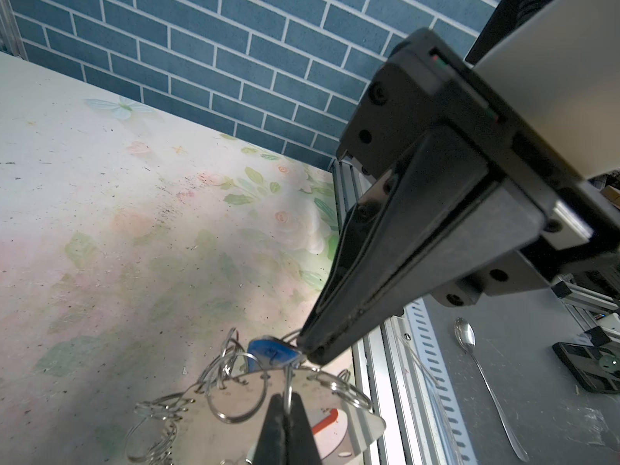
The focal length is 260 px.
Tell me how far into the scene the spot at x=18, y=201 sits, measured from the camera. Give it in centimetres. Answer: 28.0 centimetres
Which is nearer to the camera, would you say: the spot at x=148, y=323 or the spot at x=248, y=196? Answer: The spot at x=148, y=323
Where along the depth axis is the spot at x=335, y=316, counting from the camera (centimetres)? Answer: 8.4 centimetres
